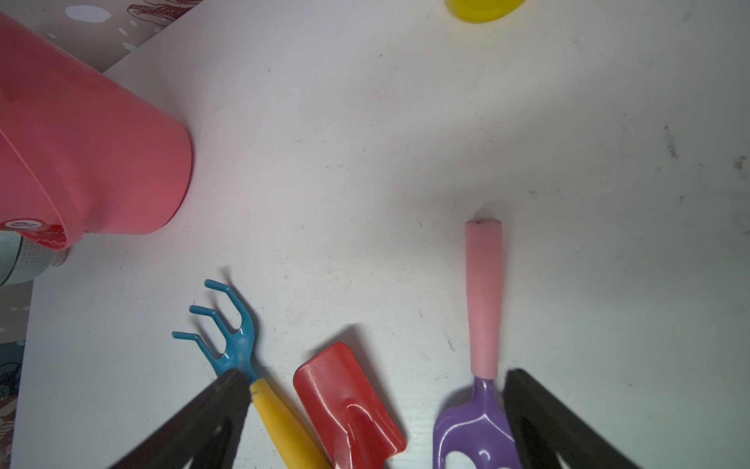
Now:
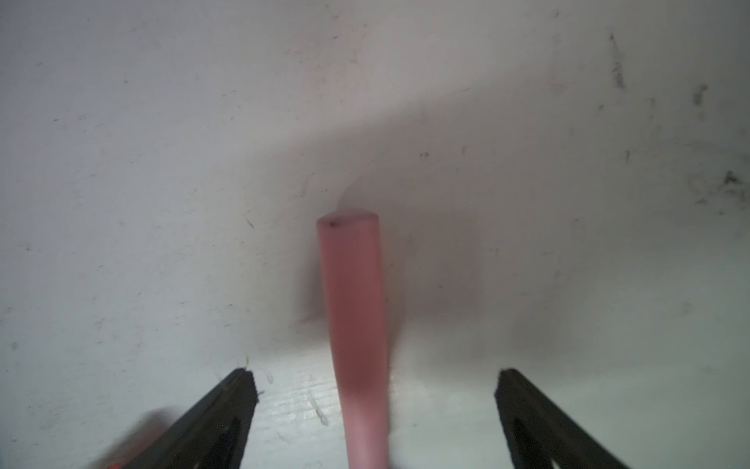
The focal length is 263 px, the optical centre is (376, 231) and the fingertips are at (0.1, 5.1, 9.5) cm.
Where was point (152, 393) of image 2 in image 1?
[351, 313]
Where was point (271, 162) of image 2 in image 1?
[436, 192]
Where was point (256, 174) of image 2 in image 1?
[427, 198]
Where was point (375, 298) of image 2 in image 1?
[498, 265]
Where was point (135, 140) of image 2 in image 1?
[364, 177]
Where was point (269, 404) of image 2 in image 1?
[419, 331]
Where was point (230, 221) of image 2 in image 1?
[409, 222]
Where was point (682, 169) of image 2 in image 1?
[728, 210]
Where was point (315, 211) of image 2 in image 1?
[459, 219]
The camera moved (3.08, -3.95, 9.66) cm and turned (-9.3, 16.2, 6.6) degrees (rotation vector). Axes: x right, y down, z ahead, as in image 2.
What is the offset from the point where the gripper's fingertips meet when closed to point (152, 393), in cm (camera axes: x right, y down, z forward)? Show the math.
Match in image 1: (351, 313)
Lens distortion: small
Corrected for the turn = (351, 313) rotated by (9.3, -16.2, -6.6) degrees = (282, 278)
Parallax in x = 282 - 152 = 130 px
Pixels from centre = 282 - 376 = -94 px
Depth = (focal length * move right - pixels from centre * move ahead) / parallax = (263 * 3.08 - (-94) * 9.66) / 130 = (810.04 - (-908.04)) / 130 = 1718.08 / 130 = 13.2 cm
Right of the camera ≈ -11.3 cm
Down from the camera ≈ 7.6 cm
Offset = (right, down, depth) - fingertips = (-11.3, 7.6, 13.2) - (0.1, 5.1, 9.5) = (-11.4, 2.5, 3.7) cm
Would the fingertips close on that exact spot? no
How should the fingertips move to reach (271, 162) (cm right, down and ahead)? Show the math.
Match in image 1: (436, 192)
Lens distortion: small
Corrected for the turn = (436, 192) rotated by (9.3, -16.2, -6.6) degrees = (354, 146)
Parallax in x = 354 - 271 = 83 px
Pixels from centre = 354 - 376 = -22 px
Depth = (focal length * move right - pixels from centre * move ahead) / parallax = (263 * 3.08 - (-22) * 9.66) / 83 = (810.04 - (-212.52)) / 83 = 1022.56 / 83 = 12.3 cm
Right of the camera ≈ -4.9 cm
Down from the camera ≈ -3.0 cm
Offset = (right, down, depth) - fingertips = (-4.9, -3.0, 12.3) - (0.1, 5.1, 9.5) = (-5.0, -8.1, 2.8) cm
Would the fingertips close on that exact spot? no
